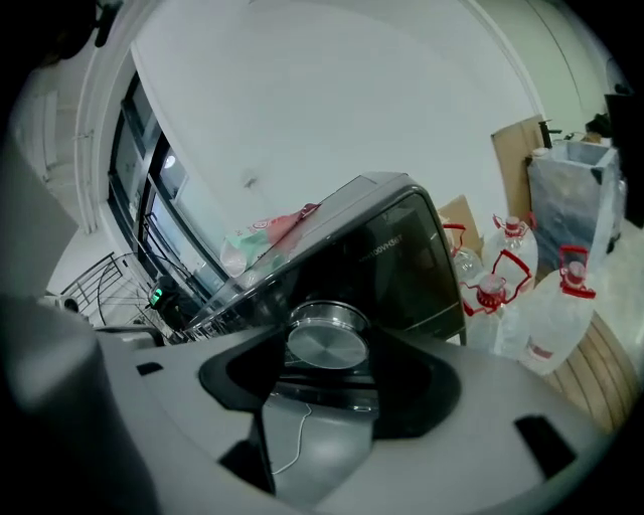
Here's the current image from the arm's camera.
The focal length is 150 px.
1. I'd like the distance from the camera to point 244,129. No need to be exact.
The depth is 65 centimeters.
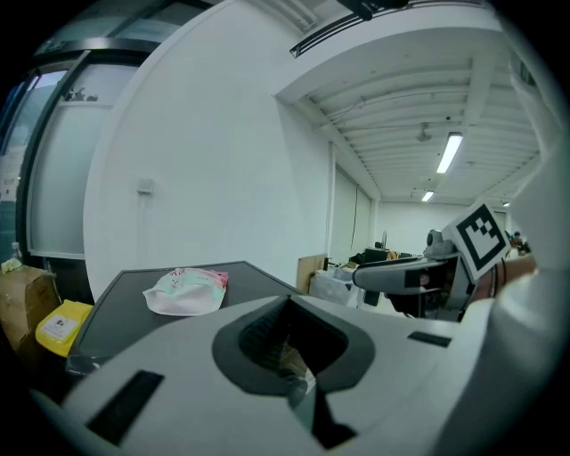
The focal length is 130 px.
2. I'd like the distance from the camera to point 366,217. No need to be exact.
The depth is 409 centimeters.
